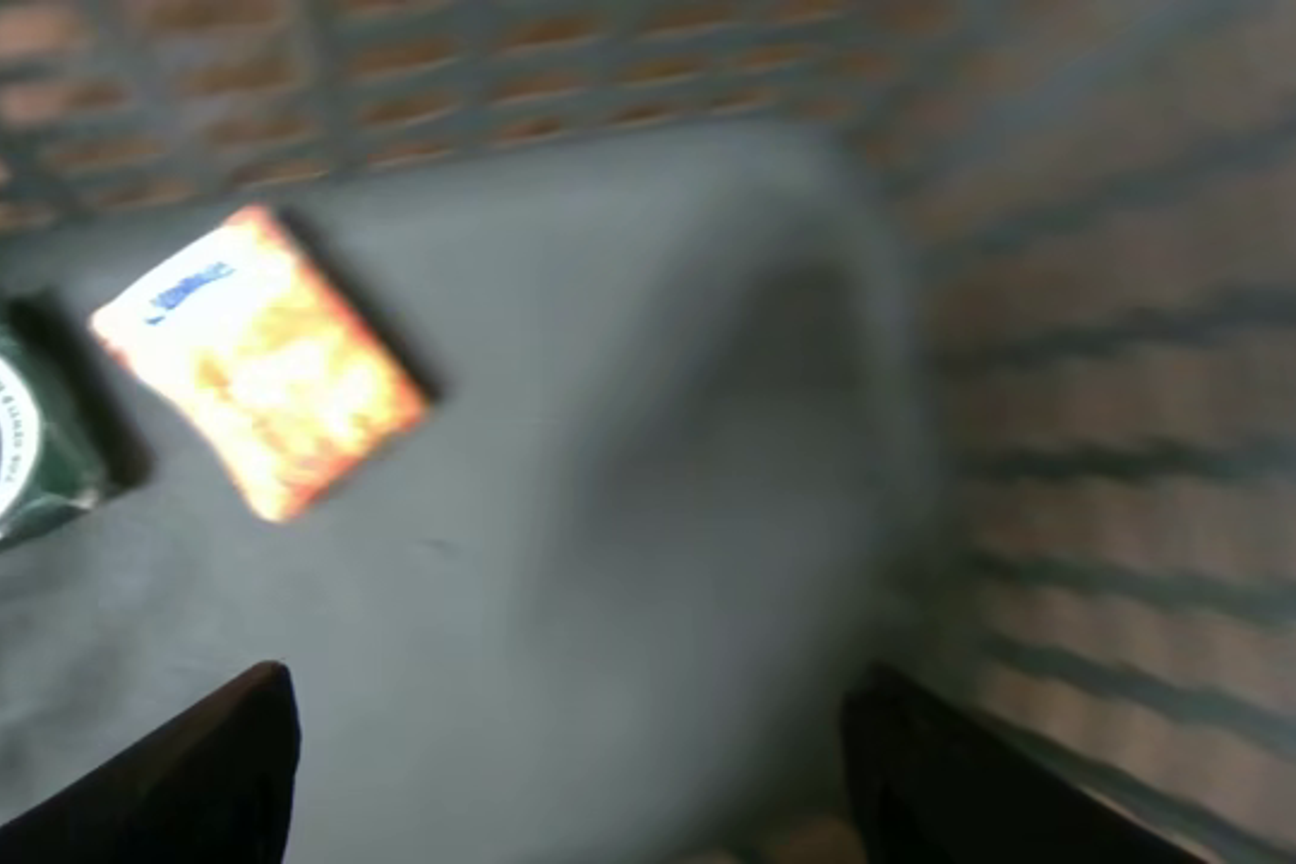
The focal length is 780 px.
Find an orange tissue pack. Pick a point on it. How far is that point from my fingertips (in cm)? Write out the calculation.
Where the fingertips would meet: at (557, 709), depth ≈ 9.5 cm
Orange tissue pack: at (236, 332), depth ≈ 20.9 cm
Ahead = object depth - fingertip depth = 20.9 - 9.5 = 11.4 cm
Right of the fingertips ≈ -8.8 cm
Down from the fingertips ≈ -6.1 cm
Straight-line distance = √(ahead² + right² + down²) = √(11.4² + (-8.8)² + (-6.1)²) = 15.6 cm
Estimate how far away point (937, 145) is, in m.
0.241
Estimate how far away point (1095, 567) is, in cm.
22.8
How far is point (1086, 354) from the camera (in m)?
0.217
